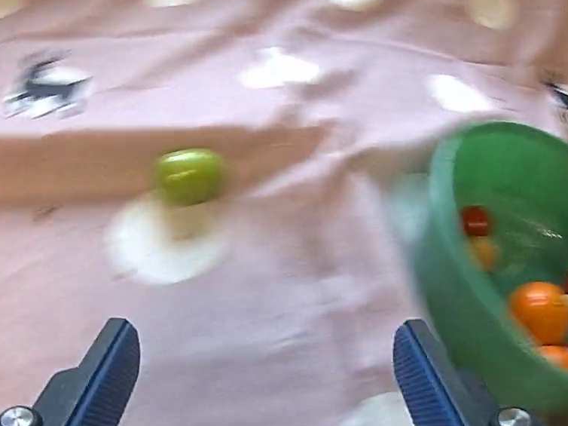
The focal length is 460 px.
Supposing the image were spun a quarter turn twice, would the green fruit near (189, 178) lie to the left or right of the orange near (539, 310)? right
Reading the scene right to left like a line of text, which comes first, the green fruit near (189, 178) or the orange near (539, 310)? the orange
